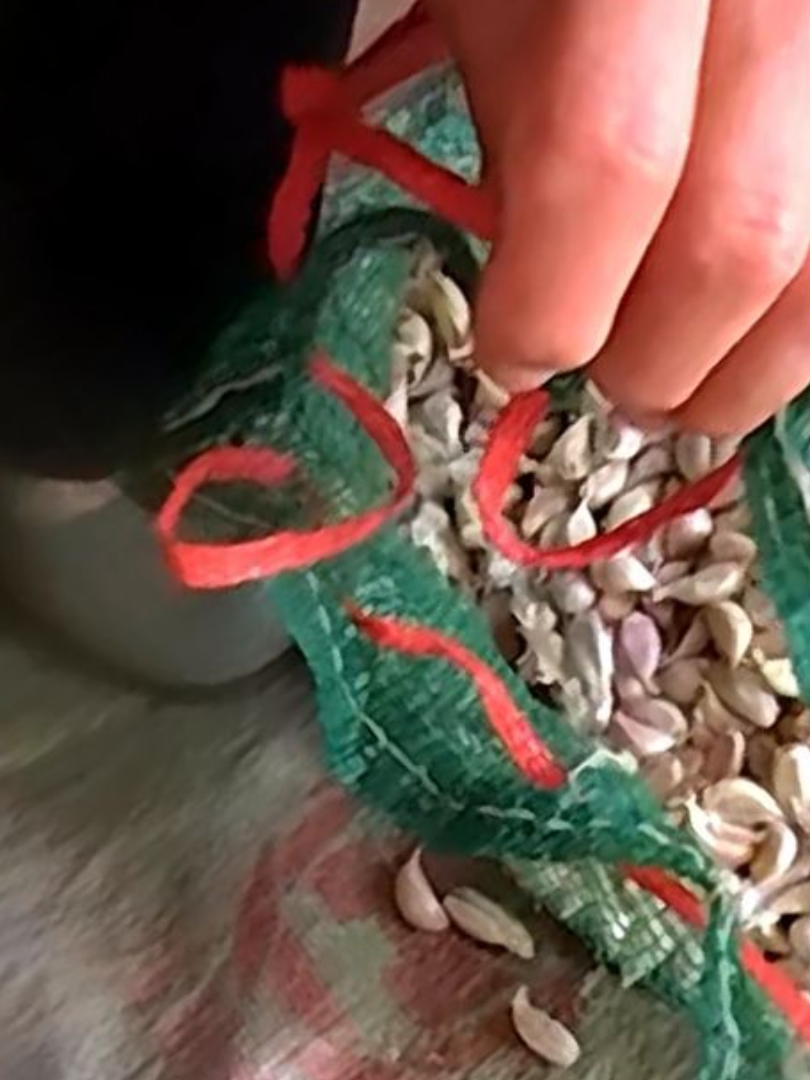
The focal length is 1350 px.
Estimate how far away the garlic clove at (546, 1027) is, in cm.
38.1
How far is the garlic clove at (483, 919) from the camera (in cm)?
39.6
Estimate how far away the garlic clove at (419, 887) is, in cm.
40.4
